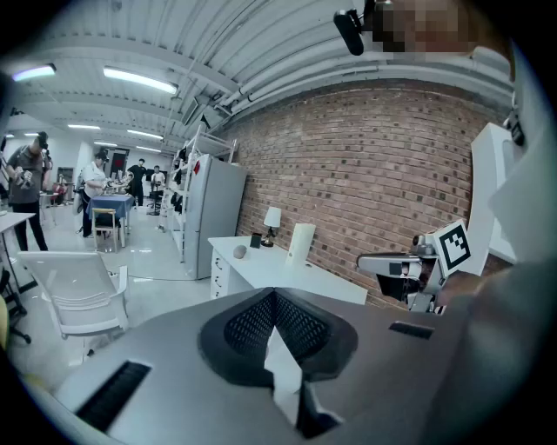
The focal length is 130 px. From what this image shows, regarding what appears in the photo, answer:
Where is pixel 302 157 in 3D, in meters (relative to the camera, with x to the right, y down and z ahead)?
(0.240, -0.634, 1.196)

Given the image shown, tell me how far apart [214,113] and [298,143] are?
1994mm

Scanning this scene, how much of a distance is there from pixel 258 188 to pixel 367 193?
1180mm

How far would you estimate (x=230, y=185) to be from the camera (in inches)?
59.30

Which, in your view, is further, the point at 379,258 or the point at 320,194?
the point at 320,194

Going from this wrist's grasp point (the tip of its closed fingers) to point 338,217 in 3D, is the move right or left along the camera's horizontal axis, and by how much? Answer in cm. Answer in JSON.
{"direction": "right", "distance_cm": 46.9}

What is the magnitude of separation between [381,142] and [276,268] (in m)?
1.235

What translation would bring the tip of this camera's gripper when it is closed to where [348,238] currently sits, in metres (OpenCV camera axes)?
(0.532, 0.073, 0.816)

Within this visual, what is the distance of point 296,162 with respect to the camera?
1240mm

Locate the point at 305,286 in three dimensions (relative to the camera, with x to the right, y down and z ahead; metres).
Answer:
(0.171, 0.395, 0.745)

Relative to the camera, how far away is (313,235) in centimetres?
111.8

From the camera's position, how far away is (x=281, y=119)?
4.529 ft

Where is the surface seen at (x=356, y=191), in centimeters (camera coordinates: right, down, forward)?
(59.6, -23.2, 89.4)

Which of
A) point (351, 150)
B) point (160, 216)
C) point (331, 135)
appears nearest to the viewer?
point (351, 150)

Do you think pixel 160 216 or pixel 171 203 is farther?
pixel 160 216

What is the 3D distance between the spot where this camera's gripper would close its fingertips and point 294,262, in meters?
0.896

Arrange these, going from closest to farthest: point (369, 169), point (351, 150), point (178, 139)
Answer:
1. point (369, 169)
2. point (351, 150)
3. point (178, 139)

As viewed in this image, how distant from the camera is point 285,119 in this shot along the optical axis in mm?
1338

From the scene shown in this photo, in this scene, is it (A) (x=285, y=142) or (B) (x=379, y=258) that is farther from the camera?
(A) (x=285, y=142)

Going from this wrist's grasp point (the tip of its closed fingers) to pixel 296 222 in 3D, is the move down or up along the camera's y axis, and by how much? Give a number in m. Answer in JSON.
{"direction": "up", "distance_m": 0.054}

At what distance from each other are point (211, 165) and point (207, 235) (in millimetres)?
802

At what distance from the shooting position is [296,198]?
123.7 centimetres

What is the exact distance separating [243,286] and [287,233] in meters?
0.639

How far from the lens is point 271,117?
1498 millimetres

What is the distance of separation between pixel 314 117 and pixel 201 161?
131.8cm

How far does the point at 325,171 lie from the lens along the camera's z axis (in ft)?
3.442

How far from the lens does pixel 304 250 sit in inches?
40.89
